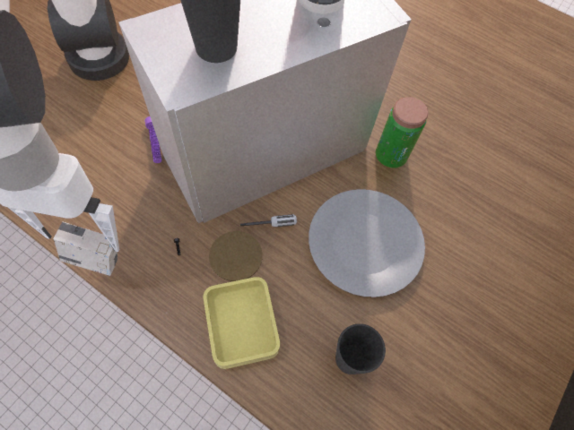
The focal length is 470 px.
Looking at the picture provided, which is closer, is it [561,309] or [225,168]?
[225,168]

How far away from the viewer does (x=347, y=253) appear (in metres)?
0.828

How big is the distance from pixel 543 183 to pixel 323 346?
0.548 m

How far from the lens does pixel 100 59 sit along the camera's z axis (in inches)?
37.80

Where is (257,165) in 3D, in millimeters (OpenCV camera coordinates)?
(-48, -82, 771)

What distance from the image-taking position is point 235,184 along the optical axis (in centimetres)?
78.5

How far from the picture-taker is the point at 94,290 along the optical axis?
1.699 meters

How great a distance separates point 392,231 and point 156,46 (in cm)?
50.3

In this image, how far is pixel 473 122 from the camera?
980 mm

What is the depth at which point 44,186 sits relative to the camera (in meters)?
0.500

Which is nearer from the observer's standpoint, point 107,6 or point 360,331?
point 360,331

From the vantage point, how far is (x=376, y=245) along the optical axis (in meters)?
0.838

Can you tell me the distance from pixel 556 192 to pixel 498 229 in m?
0.158

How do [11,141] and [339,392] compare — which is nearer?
[11,141]

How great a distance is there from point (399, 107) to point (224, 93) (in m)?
0.353

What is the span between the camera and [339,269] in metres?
0.809

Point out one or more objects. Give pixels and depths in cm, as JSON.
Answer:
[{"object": "cup", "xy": [360, 349], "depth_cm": 75.4}, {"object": "jar", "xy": [402, 132], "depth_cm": 81.3}, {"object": "tray", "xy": [240, 322], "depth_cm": 76.5}, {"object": "bolt", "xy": [153, 141], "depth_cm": 89.6}]

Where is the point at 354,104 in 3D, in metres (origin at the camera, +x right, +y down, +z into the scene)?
(0.111, -0.181, 0.764)
